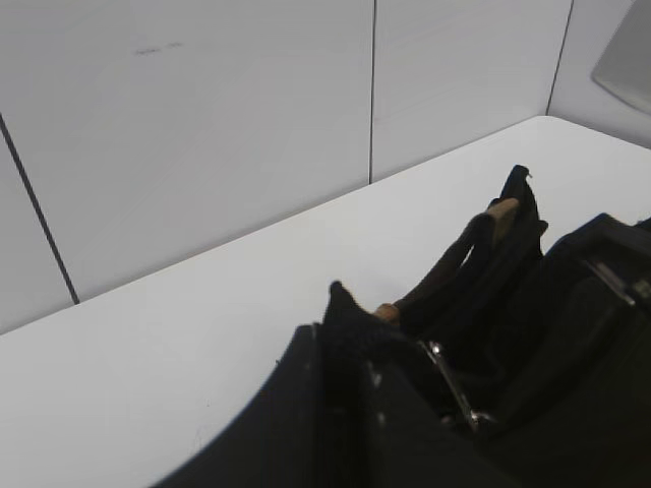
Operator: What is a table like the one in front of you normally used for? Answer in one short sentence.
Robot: It is normally used for putting things on or working at.
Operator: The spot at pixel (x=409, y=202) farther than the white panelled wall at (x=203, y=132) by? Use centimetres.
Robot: ~11.0cm
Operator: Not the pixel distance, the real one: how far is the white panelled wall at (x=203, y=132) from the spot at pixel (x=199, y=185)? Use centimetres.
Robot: ~5.4cm
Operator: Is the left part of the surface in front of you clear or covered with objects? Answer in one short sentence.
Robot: The left part of the surface is clear.
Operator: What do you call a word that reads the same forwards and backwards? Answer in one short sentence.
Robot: A word that reads the same both ways is called a palindrome.
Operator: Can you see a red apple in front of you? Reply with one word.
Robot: No
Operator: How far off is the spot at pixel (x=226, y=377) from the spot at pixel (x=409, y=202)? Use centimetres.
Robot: ~29.4cm
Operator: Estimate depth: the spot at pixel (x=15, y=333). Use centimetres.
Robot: ~46.2cm
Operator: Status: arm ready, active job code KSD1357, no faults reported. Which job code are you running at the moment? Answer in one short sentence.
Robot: The active job code is KSD1357.
